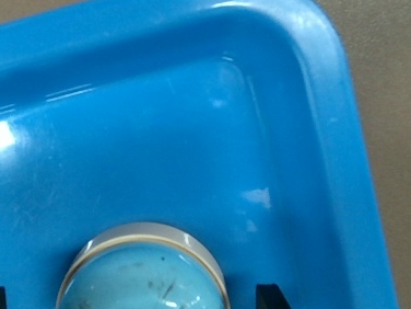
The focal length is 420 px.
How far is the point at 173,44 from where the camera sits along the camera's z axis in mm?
137

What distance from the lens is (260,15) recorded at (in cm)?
12.7

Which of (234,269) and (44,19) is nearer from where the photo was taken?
(44,19)

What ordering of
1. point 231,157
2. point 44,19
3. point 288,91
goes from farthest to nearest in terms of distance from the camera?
1. point 231,157
2. point 288,91
3. point 44,19

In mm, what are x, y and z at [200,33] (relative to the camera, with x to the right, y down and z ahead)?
(-2, -39, 135)

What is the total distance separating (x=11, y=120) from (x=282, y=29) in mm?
102

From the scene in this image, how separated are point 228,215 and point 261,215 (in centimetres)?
1.2

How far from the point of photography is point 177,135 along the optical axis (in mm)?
158

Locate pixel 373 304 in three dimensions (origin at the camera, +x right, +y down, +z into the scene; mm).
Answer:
(53, 47, 142)

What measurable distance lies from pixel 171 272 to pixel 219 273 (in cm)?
2.9

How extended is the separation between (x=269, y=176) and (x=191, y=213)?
32mm

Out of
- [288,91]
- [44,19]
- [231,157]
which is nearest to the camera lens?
[44,19]

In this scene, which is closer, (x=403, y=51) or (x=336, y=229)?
(x=336, y=229)

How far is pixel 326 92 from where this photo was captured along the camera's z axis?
0.132m

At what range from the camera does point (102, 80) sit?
0.150 meters

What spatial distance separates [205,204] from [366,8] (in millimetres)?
94

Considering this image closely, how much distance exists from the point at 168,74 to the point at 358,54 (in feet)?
0.232

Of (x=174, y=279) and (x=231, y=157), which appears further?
(x=231, y=157)

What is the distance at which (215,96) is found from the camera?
157 millimetres

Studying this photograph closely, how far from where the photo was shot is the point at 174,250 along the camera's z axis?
0.146 meters

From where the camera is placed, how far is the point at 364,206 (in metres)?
0.137

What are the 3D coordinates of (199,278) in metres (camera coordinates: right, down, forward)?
(-0.002, 0.041, 0.142)

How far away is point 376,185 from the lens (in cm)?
16.9
